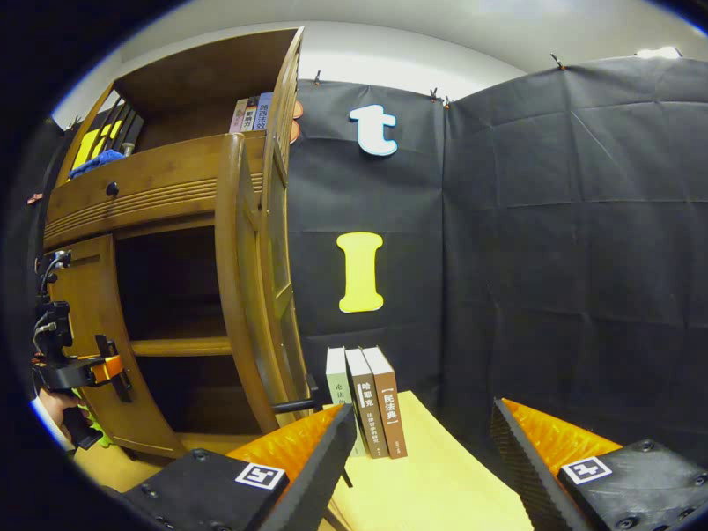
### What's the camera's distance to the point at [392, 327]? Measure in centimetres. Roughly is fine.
Estimated at 109 centimetres.

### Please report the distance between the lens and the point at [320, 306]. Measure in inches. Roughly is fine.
Estimated at 40 inches.

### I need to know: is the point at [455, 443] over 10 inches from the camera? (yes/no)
Yes

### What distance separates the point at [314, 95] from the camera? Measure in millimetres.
Depth: 990 millimetres.

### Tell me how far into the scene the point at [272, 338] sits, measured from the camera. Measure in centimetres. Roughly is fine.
That's 41 centimetres.

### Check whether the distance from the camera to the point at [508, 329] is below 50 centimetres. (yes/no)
No

